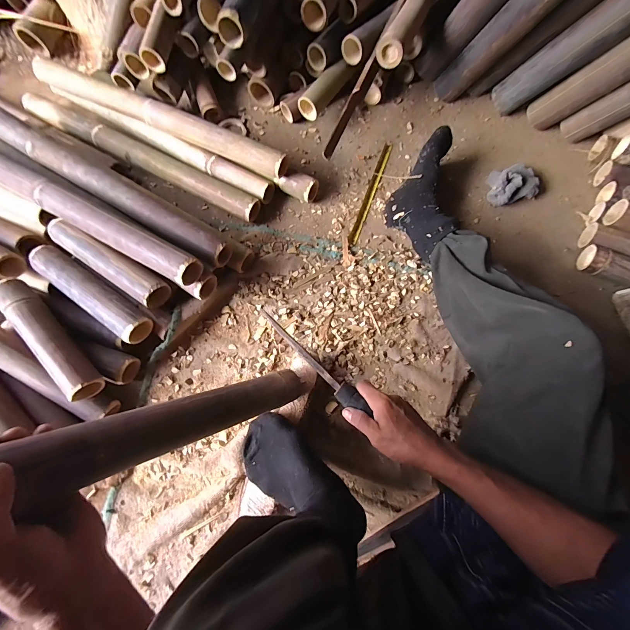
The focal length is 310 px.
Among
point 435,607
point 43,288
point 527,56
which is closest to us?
point 435,607

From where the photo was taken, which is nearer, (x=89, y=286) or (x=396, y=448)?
(x=396, y=448)

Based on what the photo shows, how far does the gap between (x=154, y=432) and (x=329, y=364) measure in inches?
14.12

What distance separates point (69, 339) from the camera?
0.565 m

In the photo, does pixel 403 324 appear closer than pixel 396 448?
No

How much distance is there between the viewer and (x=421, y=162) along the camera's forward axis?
0.670 meters

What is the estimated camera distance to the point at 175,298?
61.3cm

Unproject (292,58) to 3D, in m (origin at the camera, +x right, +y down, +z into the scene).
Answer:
(-0.056, -0.631, 0.760)

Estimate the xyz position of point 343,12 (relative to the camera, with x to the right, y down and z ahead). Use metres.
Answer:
(0.062, -0.672, 0.687)

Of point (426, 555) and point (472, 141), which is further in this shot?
point (472, 141)

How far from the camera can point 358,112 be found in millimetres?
800

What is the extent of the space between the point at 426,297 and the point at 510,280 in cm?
18.1

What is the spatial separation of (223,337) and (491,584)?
1.787 feet

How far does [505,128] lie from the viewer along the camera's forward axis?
31.00 inches

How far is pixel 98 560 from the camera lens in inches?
10.58

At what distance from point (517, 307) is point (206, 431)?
46.9 cm

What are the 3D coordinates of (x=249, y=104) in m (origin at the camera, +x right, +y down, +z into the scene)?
(-0.173, -0.560, 0.821)

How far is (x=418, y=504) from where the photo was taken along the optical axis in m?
0.560

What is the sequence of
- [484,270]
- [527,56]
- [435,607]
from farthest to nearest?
[527,56] → [484,270] → [435,607]

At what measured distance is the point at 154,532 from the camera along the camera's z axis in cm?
53.9

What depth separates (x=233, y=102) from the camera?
817 millimetres

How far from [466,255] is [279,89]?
25.93 inches

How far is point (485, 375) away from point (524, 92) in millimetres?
691
